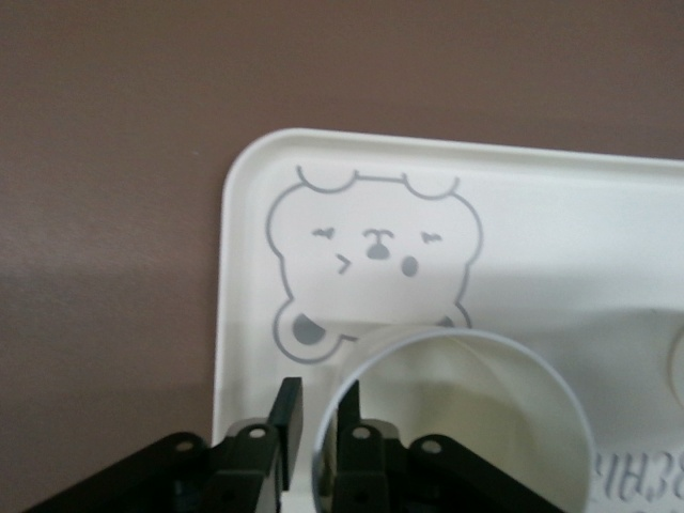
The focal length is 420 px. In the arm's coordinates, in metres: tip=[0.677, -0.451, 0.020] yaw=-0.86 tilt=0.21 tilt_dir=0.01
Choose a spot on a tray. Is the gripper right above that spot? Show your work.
Tray: at (355, 234)
Spot straight below the gripper: (319, 417)
Gap right in the picture ≈ 0.019 m
Gap up in the picture ≈ 0.076 m
Picture right, in the arm's axes = (cos(yaw), sin(yaw)) = (cos(-0.86), sin(-0.86)) = (0.652, -0.758)
Picture up, in the arm's axes = (-sin(yaw), cos(yaw)) = (0.758, 0.652)
Move = gap right · picture right + gap up · picture up = 0.019 · (0.652, -0.758) + 0.076 · (0.758, 0.652) = (0.070, 0.035) m
Goal = tip + move = (0.677, -0.451) + (0.070, 0.035) = (0.747, -0.416) m
Length of the move = √(0.070² + 0.035²) = 0.078 m
Lined up (within 0.02 m)? 0.078 ≥ 0.02, so no
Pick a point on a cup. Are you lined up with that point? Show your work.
Cup: at (473, 387)
Spot straight below the gripper: (319, 417)
Gap right in the picture ≈ 0.071 m
Gap up in the picture ≈ 0.005 m
Picture right, in the arm's axes = (cos(yaw), sin(yaw)) = (cos(-0.86), sin(-0.86)) = (0.652, -0.758)
Picture up, in the arm's axes = (-sin(yaw), cos(yaw)) = (0.758, 0.652)
Move = gap right · picture right + gap up · picture up = 0.071 · (0.652, -0.758) + 0.005 · (0.758, 0.652) = (0.050, -0.051) m
Goal = tip + move = (0.677, -0.451) + (0.050, -0.051) = (0.727, -0.502) m
Length of the move = √(0.050² + (-0.051)²) = 0.071 m
Lined up (within 0.02 m)? 0.071 ≥ 0.02, so no
